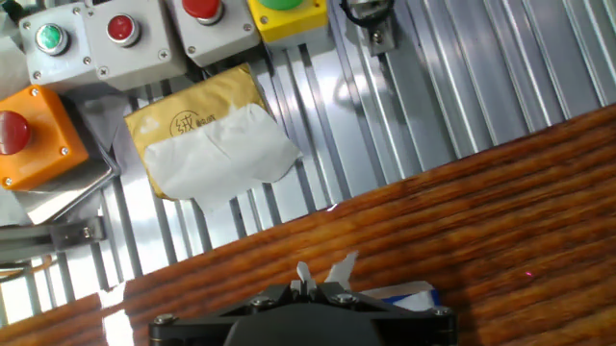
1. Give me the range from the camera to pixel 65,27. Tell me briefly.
Somewhere near 41.3 centimeters.
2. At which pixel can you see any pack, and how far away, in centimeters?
409,295, 39.9 centimeters
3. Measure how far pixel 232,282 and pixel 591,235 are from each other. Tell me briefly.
It comes to 36.3 centimeters.
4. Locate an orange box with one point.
35,135
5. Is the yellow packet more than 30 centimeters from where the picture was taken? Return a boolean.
True
